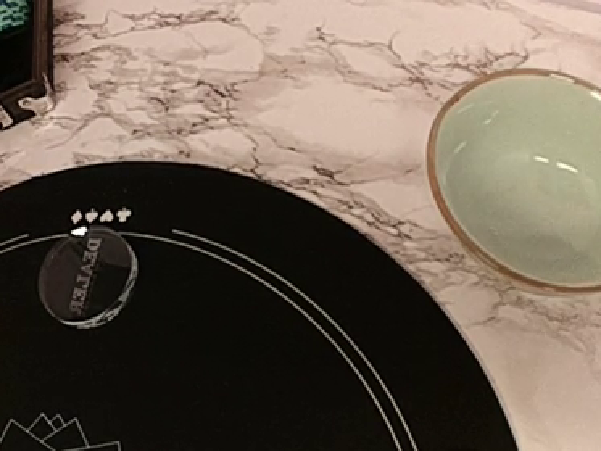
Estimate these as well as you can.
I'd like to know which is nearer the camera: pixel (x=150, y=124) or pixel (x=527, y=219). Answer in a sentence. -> In the depth comparison of pixel (x=150, y=124) and pixel (x=527, y=219), the closer one is pixel (x=527, y=219).
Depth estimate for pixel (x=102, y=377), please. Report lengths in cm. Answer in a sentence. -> Pixel (x=102, y=377) is at a depth of 27.2 cm.
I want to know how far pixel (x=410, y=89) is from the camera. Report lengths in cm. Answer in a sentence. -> Pixel (x=410, y=89) lies at roughly 34.4 cm from the camera.
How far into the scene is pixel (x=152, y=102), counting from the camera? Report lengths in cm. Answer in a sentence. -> In this image, the depth of pixel (x=152, y=102) is roughly 36.7 cm.
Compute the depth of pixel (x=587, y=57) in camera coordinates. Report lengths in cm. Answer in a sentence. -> Pixel (x=587, y=57) is at a depth of 34.5 cm.
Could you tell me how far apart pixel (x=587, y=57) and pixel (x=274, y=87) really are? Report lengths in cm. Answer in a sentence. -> The 3D distance between pixel (x=587, y=57) and pixel (x=274, y=87) comes to 21.9 cm.
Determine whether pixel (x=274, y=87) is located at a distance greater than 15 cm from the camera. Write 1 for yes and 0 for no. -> 1
